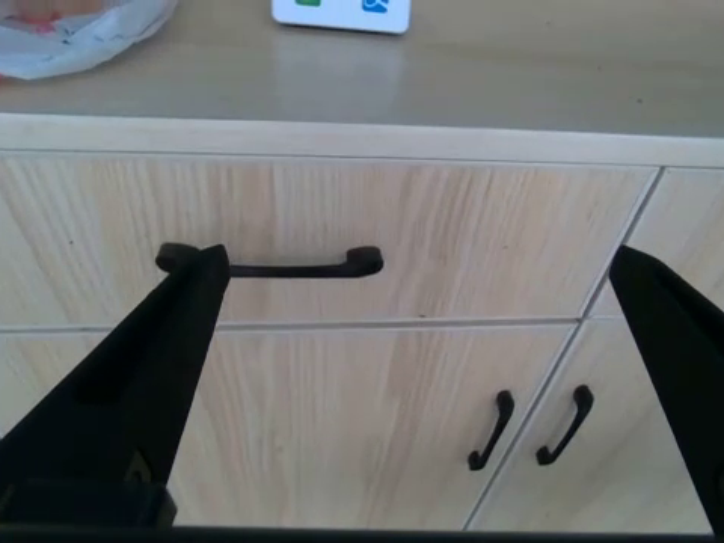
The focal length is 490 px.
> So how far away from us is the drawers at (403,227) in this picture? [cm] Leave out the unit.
30.7
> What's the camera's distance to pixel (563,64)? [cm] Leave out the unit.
30.7
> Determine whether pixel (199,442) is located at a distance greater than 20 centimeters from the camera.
Yep
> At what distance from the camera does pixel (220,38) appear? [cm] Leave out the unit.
30.0
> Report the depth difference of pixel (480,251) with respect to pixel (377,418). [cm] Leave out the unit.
-10.5
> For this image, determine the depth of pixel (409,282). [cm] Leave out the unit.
34.7
